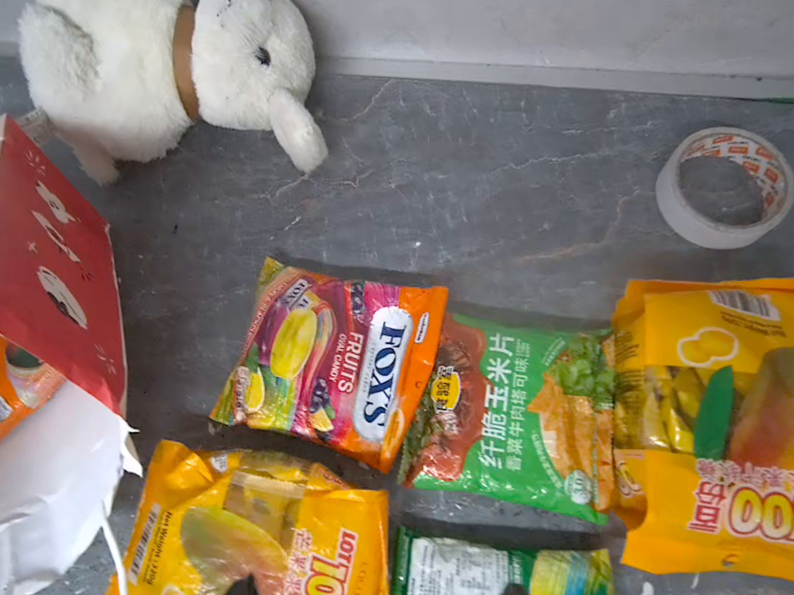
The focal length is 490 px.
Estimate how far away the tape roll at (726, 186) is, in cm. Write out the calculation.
Physical span ≈ 9.8 cm
Edge pixels: (679, 234), (770, 143)
Span in pixels = √((770 - 679)² + (234 - 143)²) = 129 px
Depth = focal length × physical span / span in pixels = 490 × 9.8 / 129 = 37.2 cm
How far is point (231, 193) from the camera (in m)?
0.46
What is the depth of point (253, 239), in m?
0.44
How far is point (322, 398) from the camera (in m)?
0.36
